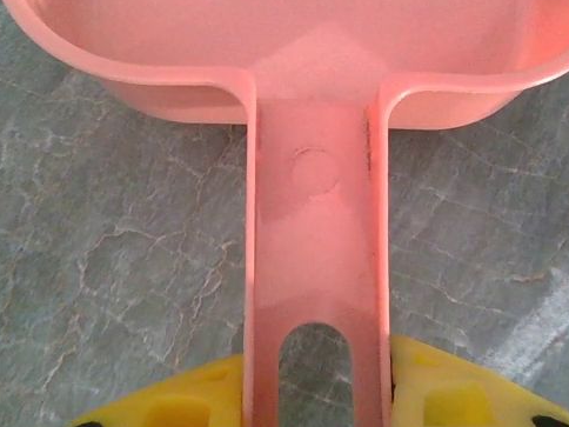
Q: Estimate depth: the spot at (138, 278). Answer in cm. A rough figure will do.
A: Close to 14 centimeters.
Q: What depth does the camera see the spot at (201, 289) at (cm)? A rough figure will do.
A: About 14 centimeters from the camera.
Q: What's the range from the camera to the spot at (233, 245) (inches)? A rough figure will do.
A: Around 6 inches.
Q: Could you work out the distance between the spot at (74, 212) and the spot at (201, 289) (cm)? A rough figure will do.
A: approx 5 centimeters
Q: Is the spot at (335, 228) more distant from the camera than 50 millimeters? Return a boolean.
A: true
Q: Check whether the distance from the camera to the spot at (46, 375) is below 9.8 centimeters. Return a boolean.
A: false
